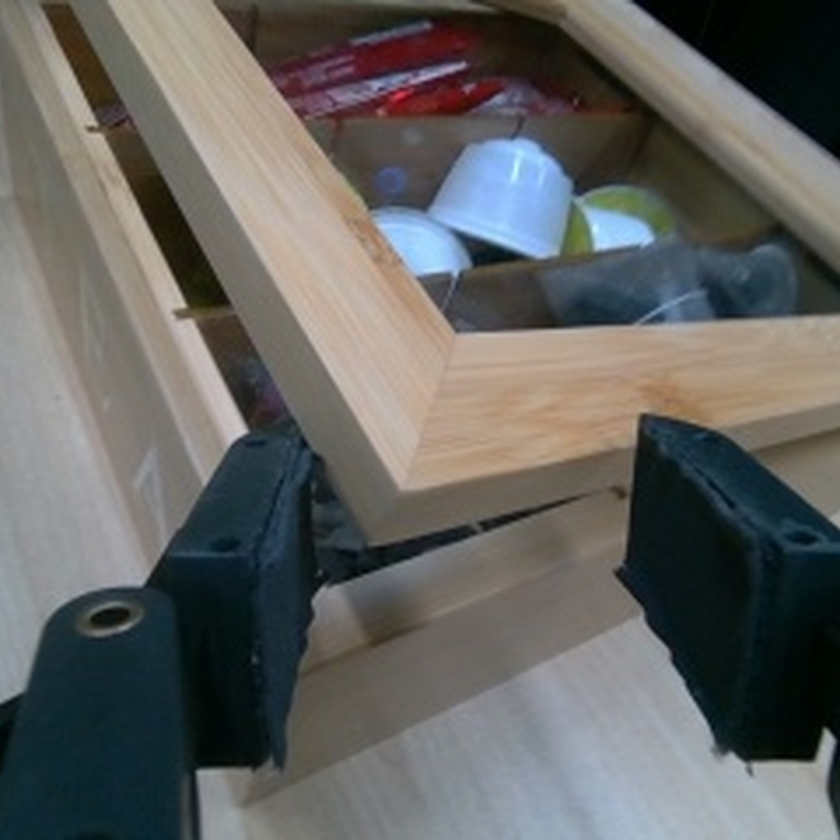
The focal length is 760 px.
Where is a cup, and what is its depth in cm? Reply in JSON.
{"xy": [505, 194], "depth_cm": 23.5}
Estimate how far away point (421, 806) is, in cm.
17.8
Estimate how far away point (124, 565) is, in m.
0.195
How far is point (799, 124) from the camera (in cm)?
148.6
